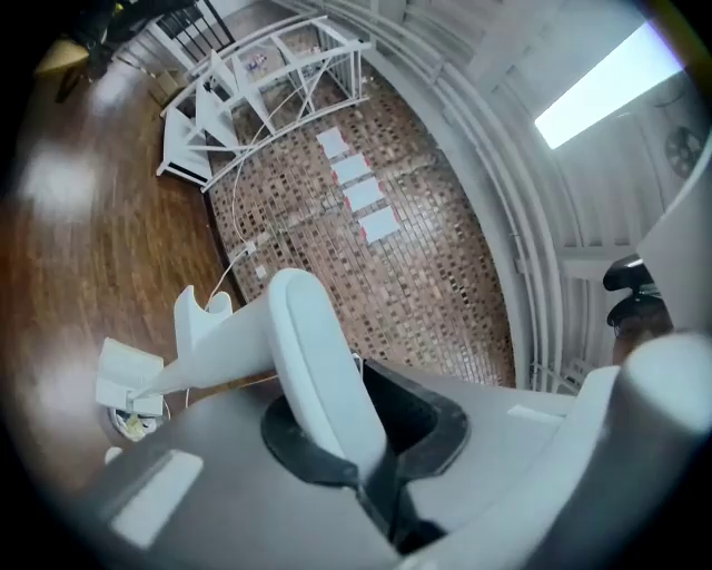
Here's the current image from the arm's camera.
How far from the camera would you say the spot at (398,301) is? 1.39 m
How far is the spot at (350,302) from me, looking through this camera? 1.40 m
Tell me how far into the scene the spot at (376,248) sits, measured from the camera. 1.35 m
